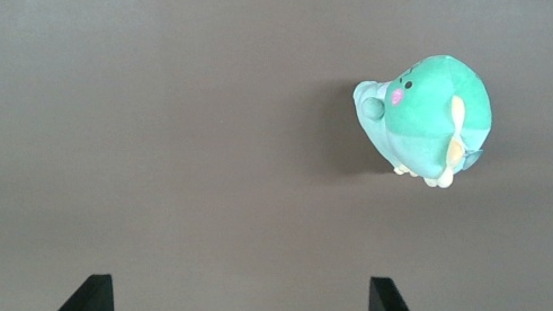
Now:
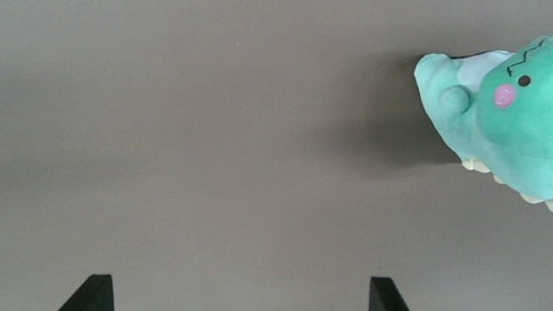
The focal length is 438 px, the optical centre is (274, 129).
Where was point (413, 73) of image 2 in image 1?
[353, 96]
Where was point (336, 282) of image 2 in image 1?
[295, 277]
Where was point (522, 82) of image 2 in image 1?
[407, 86]
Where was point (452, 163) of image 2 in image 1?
[389, 173]
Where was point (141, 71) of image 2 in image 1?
[142, 88]
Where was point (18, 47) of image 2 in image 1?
[52, 67]
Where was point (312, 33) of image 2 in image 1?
[273, 63]
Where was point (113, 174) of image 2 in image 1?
[113, 170]
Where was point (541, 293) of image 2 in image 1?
[478, 298]
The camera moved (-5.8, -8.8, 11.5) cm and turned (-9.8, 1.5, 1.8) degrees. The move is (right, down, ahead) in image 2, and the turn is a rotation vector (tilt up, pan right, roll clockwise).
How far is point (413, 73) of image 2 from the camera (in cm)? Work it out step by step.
Same point in image 1: (353, 96)
Lens distortion: small
With the camera's turn undone = (353, 96) rotated by (9.8, -1.5, -1.8) degrees = (341, 17)
Parallax in x = 341 - 413 = -72 px
Pixels from centre = 341 - 274 = 67 px
Depth = (focal length · move right - pixels from centre · move ahead) / parallax = (438 · (-5.8) - 67 · 11.5) / (-72) = (-2540.4 - 770.5) / (-72) = -3310.9 / (-72) = 46.0 cm
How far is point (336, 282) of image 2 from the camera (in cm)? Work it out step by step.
Same point in image 1: (295, 277)
Lens distortion: small
With the camera's turn undone = (295, 277) rotated by (9.8, -1.5, -1.8) degrees = (286, 197)
Parallax in y = 197 - 282 = -85 px
Pixels from centre = 197 - 129 = 68 px
Depth = (focal length · move down - pixels from centre · move ahead) / parallax = (438 · (-8.8) - 68 · 11.5) / (-85) = (-3854.4 - 782) / (-85) = -4636.4 / (-85) = 54.5 cm
